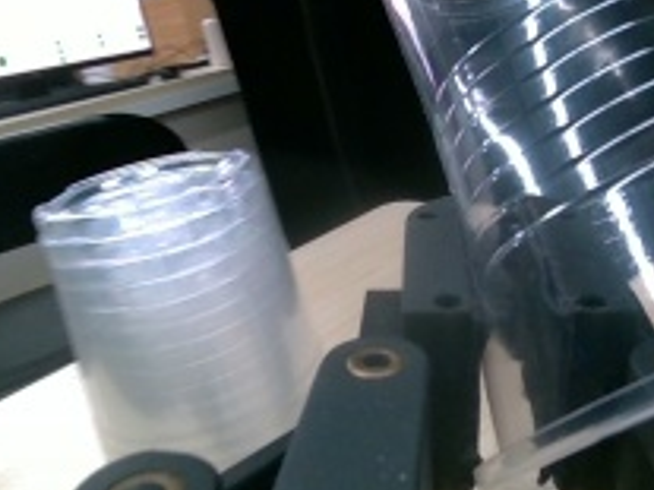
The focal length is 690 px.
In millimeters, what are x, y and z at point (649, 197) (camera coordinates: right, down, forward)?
(35, -5, 71)

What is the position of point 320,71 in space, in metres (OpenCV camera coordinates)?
(-0.009, -0.346, 1.367)

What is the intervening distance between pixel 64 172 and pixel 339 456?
1036 millimetres

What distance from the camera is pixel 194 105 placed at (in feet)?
6.078

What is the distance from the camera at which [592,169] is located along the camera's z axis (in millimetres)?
76

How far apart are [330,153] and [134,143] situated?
50.4 cm

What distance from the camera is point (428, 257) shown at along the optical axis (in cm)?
9.2

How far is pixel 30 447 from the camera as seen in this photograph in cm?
44.0

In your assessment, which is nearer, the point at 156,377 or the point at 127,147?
the point at 156,377

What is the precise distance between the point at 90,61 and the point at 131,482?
193.2cm

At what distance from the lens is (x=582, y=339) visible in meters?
0.072

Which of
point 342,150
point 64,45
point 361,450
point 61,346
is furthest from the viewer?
point 64,45

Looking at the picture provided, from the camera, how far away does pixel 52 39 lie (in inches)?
70.04

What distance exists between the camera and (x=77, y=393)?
0.492 metres

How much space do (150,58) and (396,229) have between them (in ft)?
5.079

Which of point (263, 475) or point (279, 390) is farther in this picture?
point (279, 390)

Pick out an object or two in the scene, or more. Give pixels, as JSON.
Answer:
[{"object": "clear plastic cup", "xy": [639, 131]}]

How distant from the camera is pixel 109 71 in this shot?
75.46 inches
